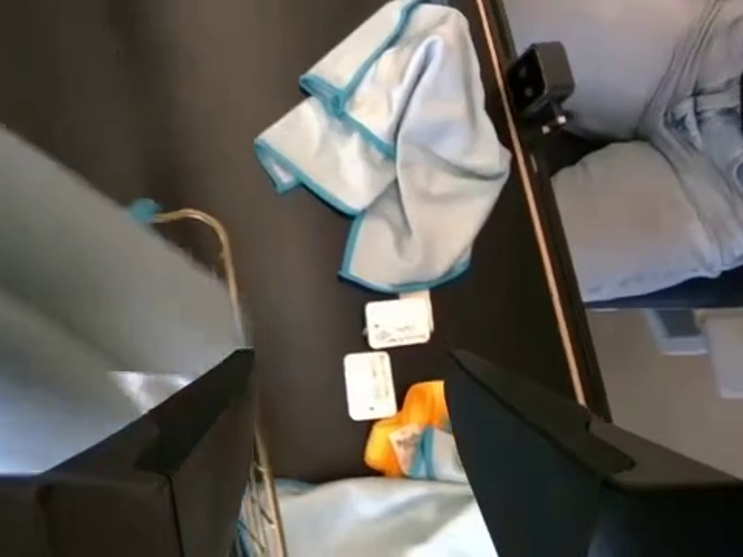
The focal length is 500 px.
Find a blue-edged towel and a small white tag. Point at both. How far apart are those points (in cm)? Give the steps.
Blue-edged towel: at (387, 144), depth ≈ 40.2 cm
Small white tag: at (370, 389), depth ≈ 38.6 cm
Gap in the image plane ≈ 19.3 cm
Depth gap = 40.2 − 38.6 = 1.6 cm
Distance = √(gap in the image plane² + depth gap²) = √(19.3² + 1.6²) = 19.4 cm
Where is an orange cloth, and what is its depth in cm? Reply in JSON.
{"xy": [421, 415], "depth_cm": 36.7}
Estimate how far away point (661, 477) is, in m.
0.056
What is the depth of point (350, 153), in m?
0.407
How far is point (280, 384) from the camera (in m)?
0.382
